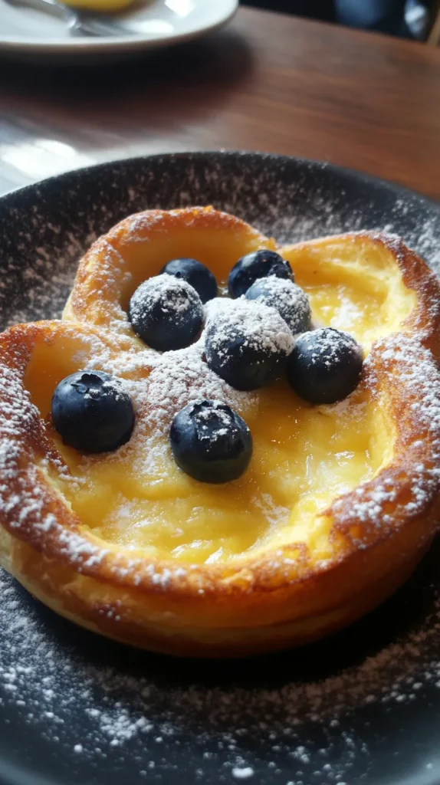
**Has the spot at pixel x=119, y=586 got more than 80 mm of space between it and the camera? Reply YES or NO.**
YES

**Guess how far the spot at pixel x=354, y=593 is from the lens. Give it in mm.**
151 mm

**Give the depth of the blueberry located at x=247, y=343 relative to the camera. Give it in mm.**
167 mm

